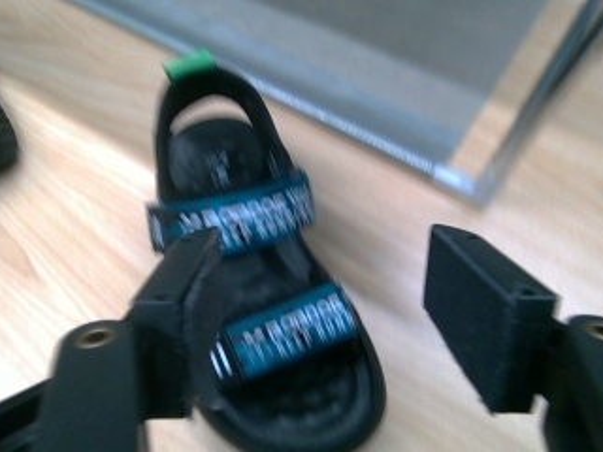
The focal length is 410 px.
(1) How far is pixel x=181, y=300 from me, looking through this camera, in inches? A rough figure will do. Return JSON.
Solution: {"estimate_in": 3}
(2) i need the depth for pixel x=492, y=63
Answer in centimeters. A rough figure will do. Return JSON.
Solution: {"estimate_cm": 29}
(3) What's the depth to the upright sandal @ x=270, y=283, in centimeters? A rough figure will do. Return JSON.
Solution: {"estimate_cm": 17}
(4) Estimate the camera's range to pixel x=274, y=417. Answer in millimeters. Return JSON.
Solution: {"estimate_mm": 164}
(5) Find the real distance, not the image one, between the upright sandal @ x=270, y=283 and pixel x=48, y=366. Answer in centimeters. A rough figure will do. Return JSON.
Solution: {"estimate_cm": 13}
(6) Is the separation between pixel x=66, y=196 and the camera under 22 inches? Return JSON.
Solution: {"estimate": true}
